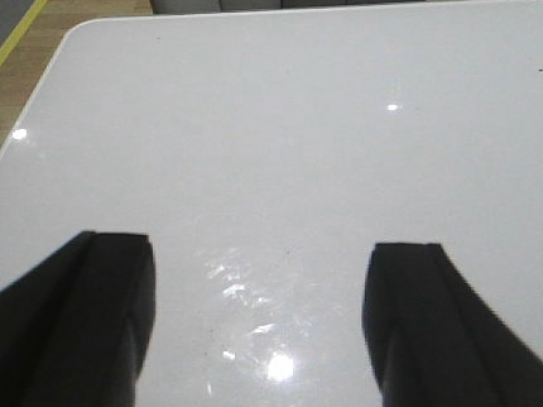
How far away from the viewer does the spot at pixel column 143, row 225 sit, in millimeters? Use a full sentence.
The camera sees the spot at pixel column 143, row 225 at a depth of 598 millimeters.
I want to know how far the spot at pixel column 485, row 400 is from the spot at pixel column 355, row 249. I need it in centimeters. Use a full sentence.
Going straight from the spot at pixel column 485, row 400 to the spot at pixel column 355, row 249 covers 48.5 centimeters.
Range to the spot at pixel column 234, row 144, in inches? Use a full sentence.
The estimated depth of the spot at pixel column 234, row 144 from the camera is 26.4 inches.
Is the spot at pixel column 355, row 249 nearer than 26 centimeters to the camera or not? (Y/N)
N
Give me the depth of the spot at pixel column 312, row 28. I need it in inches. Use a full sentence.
The spot at pixel column 312, row 28 has a depth from the camera of 32.6 inches.
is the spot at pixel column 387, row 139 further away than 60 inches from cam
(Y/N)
N
